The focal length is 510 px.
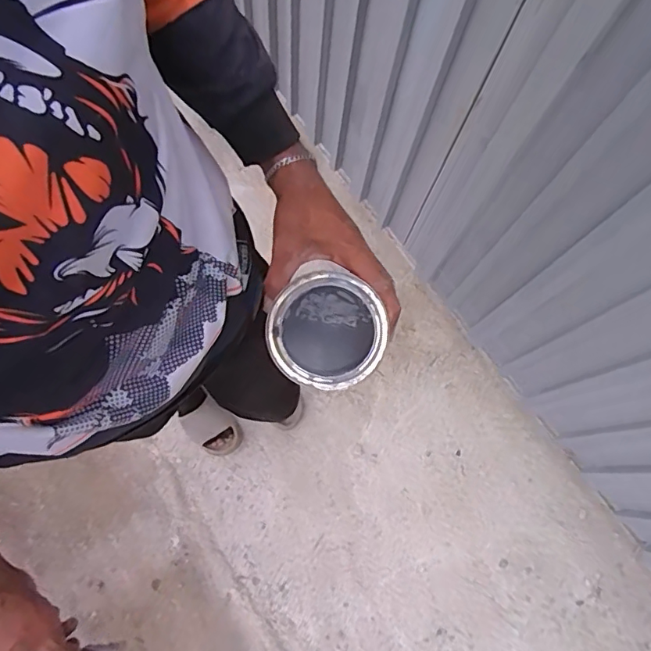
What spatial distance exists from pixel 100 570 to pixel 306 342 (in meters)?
1.069

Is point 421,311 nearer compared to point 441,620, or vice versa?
point 441,620

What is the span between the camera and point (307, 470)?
137.2 cm

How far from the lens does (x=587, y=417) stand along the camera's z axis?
1177 mm

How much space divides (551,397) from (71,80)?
1259 mm

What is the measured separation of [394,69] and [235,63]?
79.9 cm

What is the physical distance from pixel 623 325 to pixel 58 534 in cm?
138.6

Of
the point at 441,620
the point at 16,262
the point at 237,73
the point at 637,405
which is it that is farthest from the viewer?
the point at 441,620

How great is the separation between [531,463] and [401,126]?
37.09 inches

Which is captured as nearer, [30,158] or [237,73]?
[30,158]

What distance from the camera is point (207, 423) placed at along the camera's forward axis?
1.334m

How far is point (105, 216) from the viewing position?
0.908 feet

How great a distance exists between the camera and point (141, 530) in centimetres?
131.3

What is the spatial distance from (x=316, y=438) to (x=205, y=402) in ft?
1.025

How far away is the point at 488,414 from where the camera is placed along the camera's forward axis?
4.666 feet

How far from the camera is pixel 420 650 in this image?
49.52 inches

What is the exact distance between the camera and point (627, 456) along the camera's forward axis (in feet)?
3.770

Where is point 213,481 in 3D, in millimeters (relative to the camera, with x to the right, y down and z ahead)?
(-299, 415, 1361)

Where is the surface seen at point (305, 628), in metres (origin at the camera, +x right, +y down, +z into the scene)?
(-0.051, 0.759, 1.277)

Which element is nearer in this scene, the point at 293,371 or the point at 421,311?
the point at 293,371

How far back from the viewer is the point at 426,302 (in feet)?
4.916

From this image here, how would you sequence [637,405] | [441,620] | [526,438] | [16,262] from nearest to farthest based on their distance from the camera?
1. [16,262]
2. [637,405]
3. [441,620]
4. [526,438]

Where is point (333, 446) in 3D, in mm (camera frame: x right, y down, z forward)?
(21, 329, 1387)
